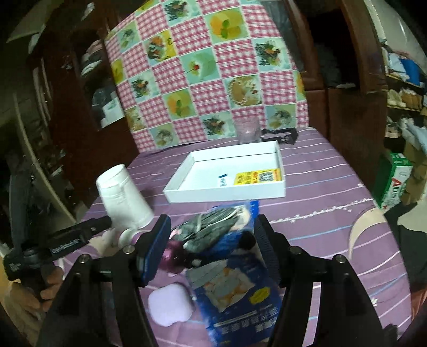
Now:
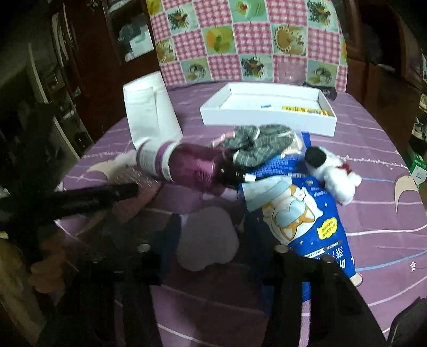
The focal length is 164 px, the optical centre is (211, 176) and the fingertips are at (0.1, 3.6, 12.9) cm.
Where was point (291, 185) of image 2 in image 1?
[225, 268]
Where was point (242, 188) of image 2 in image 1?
[188, 273]
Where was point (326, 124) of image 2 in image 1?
[275, 188]
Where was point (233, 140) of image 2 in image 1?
[181, 235]
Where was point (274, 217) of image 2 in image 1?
[213, 292]
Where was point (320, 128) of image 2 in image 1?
[269, 193]
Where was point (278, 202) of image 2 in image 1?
[215, 281]
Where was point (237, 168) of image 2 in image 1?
[187, 255]
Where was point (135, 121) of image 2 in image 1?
[111, 211]
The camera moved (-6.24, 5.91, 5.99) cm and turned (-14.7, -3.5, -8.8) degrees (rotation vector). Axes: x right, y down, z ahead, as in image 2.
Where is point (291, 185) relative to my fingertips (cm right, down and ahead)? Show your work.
In image 1: (225, 268)
Lens distortion: too large to triangulate
Estimated depth: about 14.6 cm
Right of the camera: about 7.8 cm
Down from the camera: about 0.9 cm
Offset = (right, down, depth) - fingertips = (7.8, 0.9, 14.6) - (0.1, 3.6, 12.9) = (7.7, -2.7, 1.7) cm
If I closed now, would that point be between the fingertips? no
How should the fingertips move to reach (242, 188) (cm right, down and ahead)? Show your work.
In image 1: (188, 273)
Lens distortion: too large to triangulate
Estimated depth: about 15.0 cm
Right of the camera = (x - centre x) * depth / focal length = (242 - 211) * 15.0 / 164 = 2.8 cm
Down from the camera = (y - centre y) * depth / focal length = (188 - 176) * 15.0 / 164 = 1.1 cm
Offset = (right, down, depth) - fingertips = (2.8, 1.1, 15.0) - (0.1, 3.6, 12.9) = (2.7, -2.5, 2.1) cm
If I closed now, would that point be between the fingertips? no
